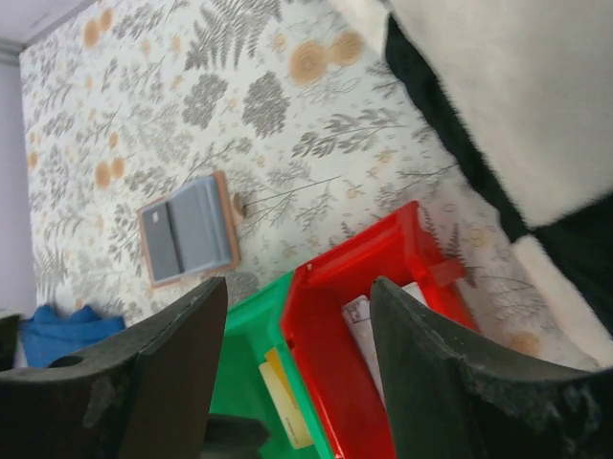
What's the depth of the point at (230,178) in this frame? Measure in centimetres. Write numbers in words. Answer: Forty-four centimetres
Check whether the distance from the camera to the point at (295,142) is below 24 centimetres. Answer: No
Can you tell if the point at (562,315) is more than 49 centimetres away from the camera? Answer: No
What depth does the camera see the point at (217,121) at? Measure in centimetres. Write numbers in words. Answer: Forty-four centimetres
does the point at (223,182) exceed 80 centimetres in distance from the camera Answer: No
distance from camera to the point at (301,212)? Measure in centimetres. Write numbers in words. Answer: Thirty-nine centimetres
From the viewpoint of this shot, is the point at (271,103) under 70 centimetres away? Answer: Yes
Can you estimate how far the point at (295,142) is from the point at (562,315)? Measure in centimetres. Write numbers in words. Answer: Twenty-six centimetres
